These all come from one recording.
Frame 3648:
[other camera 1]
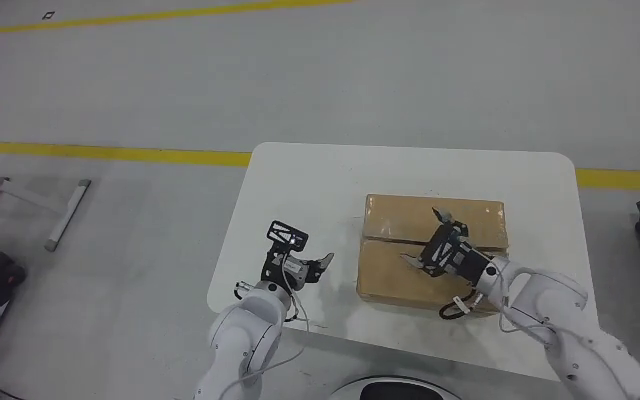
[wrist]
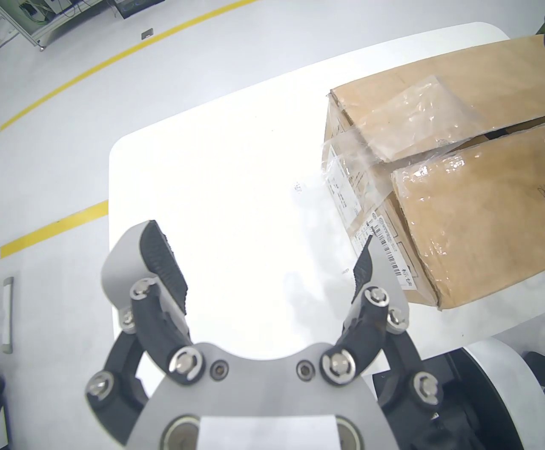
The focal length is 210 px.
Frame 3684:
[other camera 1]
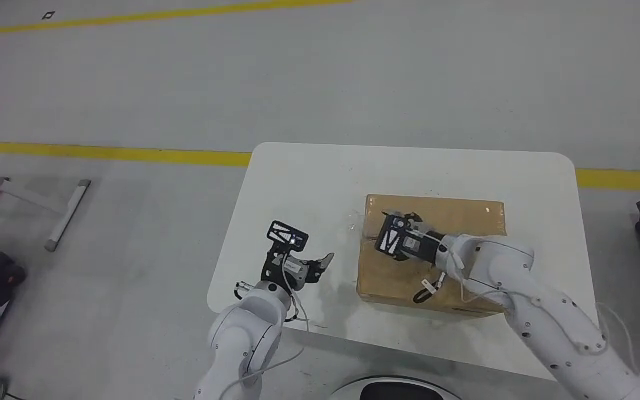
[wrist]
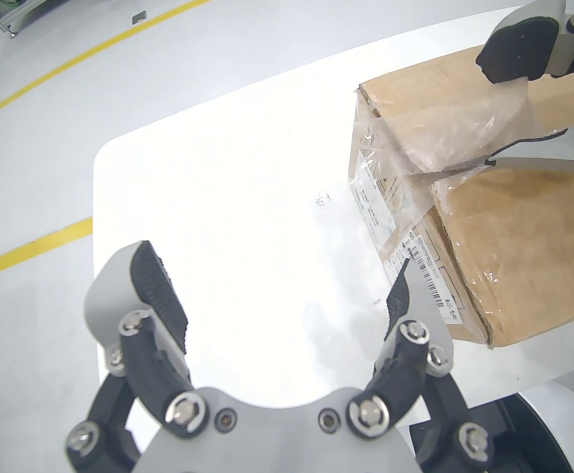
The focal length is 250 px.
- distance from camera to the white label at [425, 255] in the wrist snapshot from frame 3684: 20 cm
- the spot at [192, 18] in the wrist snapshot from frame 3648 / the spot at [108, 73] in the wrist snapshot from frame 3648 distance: 84 cm
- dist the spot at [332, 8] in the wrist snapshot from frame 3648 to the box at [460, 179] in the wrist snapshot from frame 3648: 197 cm
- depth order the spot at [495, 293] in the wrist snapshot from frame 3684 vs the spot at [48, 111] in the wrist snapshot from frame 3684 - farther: The spot at [48, 111] in the wrist snapshot from frame 3684
